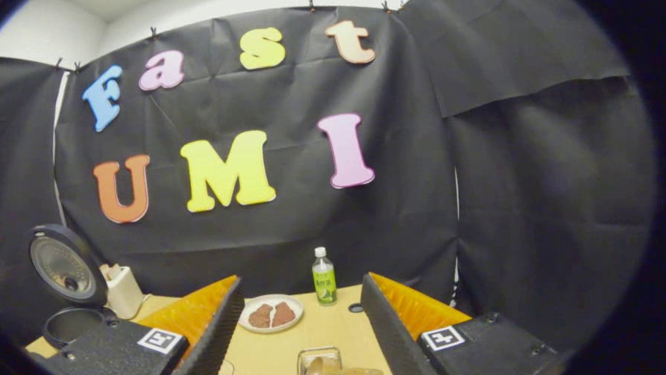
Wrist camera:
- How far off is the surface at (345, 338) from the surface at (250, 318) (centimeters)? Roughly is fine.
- about 28 cm
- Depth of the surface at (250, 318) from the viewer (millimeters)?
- about 568 mm
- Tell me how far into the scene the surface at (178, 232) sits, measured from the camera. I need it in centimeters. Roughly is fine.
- about 79 cm
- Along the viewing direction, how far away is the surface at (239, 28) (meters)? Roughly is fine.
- about 0.83 m
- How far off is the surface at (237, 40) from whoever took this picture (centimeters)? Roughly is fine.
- about 83 cm
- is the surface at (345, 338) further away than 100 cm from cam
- no
